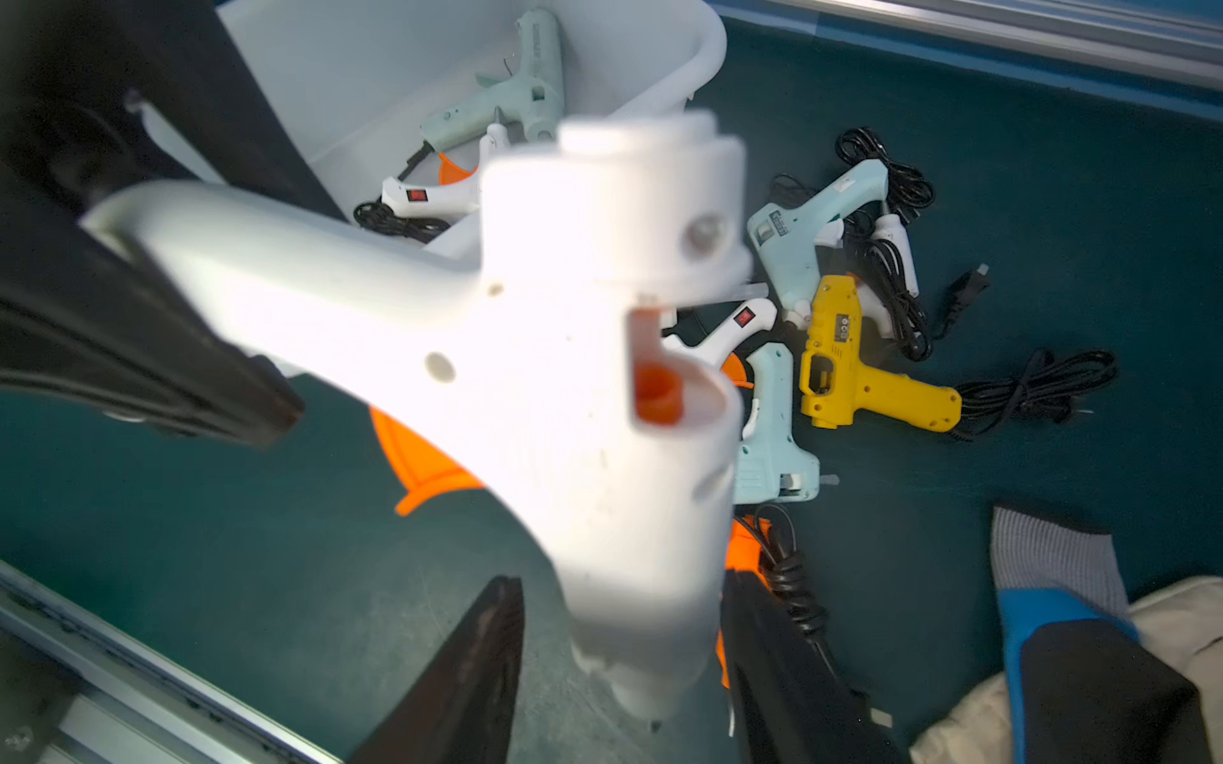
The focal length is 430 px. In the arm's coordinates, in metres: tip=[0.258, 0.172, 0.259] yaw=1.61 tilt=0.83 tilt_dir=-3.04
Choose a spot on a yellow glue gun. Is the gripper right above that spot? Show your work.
Yellow glue gun: pixel (851, 386)
Where the gripper would land: (633, 557)
Gap right in the image ≈ 0.169 m
Gap up in the image ≈ 0.116 m
Image right, in the arm's axes = (cos(yaw), sin(yaw)) = (cos(1.61), sin(1.61)) = (-0.039, 0.999)
Image up, in the arm's axes = (-sin(yaw), cos(yaw)) = (-0.999, -0.039)
Move = gap right × image right + gap up × image up = 0.169 × (-0.039, 0.999) + 0.116 × (-0.999, -0.039) = (-0.122, 0.164) m
Target = tip + move = (0.258, 0.172) + (-0.122, 0.164) = (0.136, 0.336) m
Distance to move = √((-0.122)² + 0.164²) = 0.204 m
Lined up (within 0.02 m)? 0.204 ≥ 0.02, so no
